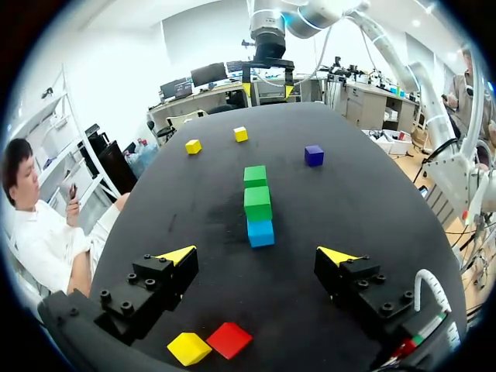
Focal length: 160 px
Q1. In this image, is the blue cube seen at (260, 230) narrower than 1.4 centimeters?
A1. No.

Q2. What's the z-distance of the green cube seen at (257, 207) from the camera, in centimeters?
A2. About 18.5 centimeters.

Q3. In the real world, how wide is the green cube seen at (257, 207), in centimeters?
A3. About 2.9 centimeters.

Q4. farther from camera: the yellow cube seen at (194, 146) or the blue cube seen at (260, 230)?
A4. The yellow cube.

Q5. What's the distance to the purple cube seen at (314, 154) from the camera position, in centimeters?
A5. About 29.7 centimeters.

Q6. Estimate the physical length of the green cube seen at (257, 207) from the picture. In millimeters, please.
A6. About 41 millimeters.

